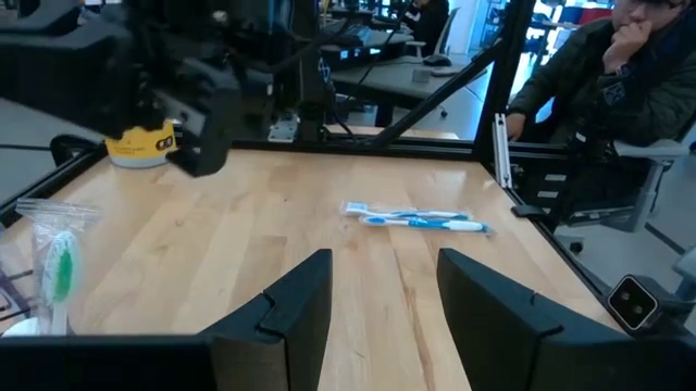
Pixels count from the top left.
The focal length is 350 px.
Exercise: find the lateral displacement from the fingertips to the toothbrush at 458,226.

Right by 0.144 metres.

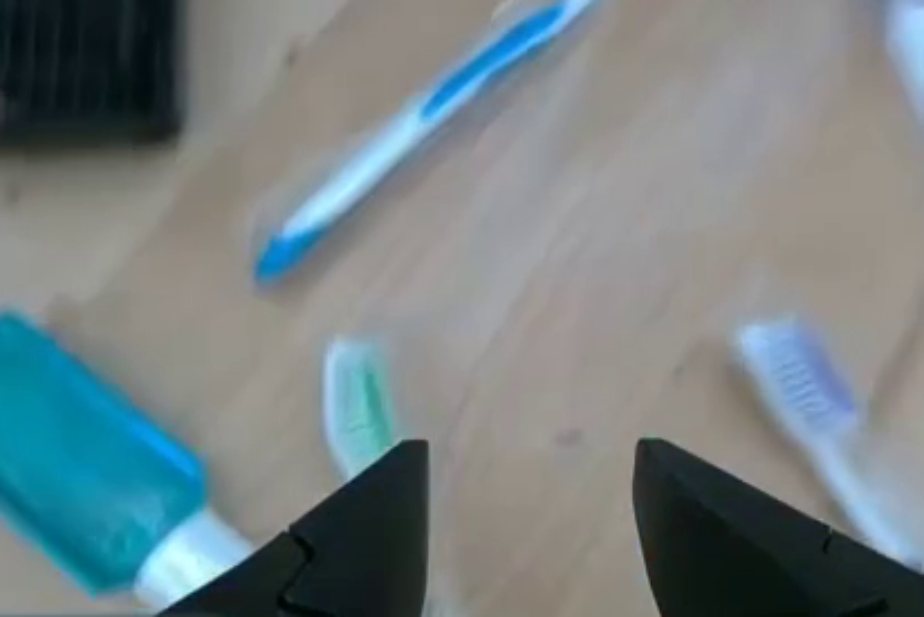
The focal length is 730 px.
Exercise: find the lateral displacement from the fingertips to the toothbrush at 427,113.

Left by 0.020 metres.

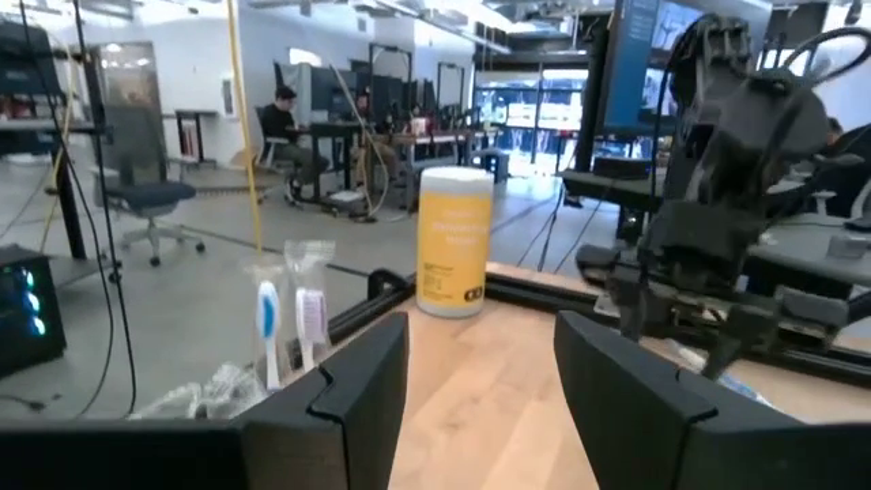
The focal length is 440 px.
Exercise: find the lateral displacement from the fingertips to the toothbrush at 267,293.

Left by 0.108 metres.

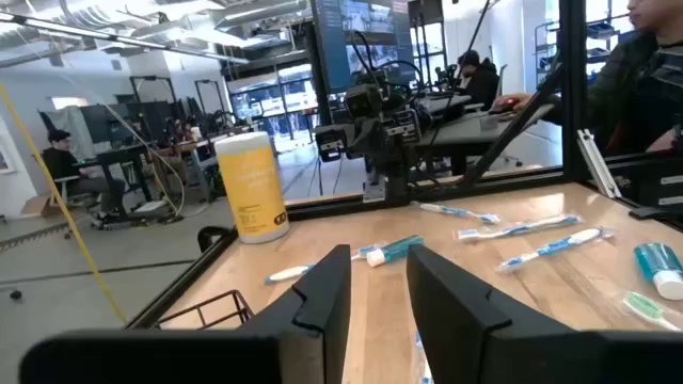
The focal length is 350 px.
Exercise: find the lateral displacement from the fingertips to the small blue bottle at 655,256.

Right by 0.334 metres.

